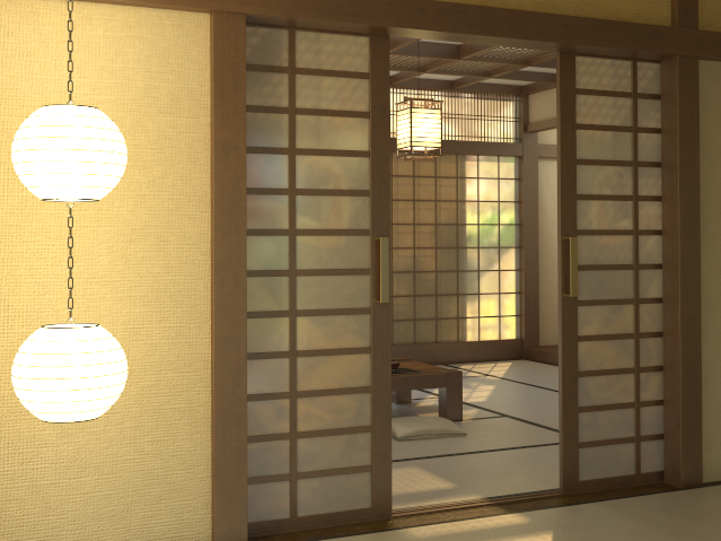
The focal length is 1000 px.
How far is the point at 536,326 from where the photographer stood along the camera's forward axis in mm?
10922

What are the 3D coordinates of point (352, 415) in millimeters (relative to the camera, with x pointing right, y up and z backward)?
(-34, -658, -4605)

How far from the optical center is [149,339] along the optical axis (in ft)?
13.5

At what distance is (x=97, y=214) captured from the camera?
13.2 ft

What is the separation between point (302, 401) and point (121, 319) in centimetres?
91

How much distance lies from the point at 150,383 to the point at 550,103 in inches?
286

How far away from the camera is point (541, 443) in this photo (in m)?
6.28

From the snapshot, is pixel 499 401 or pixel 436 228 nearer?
pixel 499 401

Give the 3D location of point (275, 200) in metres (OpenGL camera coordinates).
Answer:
(-0.37, 0.31, -4.45)

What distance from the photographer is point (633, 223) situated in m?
5.17

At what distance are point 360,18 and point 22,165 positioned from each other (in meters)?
1.74

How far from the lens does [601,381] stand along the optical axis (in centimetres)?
512

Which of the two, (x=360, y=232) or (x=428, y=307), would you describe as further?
(x=428, y=307)

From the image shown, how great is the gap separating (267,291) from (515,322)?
684 centimetres

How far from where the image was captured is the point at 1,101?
12.8ft

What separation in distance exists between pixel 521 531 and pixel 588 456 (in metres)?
0.88

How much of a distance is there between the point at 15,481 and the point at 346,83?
217cm

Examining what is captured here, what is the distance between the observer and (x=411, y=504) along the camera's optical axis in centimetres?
487

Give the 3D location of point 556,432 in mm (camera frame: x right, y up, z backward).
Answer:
(1309, -1075, -6647)

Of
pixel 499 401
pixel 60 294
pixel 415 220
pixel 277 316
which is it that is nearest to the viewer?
pixel 60 294

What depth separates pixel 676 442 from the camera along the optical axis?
5.13 m

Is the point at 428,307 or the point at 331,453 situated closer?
the point at 331,453

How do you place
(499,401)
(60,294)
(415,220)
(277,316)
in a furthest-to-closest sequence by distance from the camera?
(415,220) > (499,401) > (277,316) > (60,294)
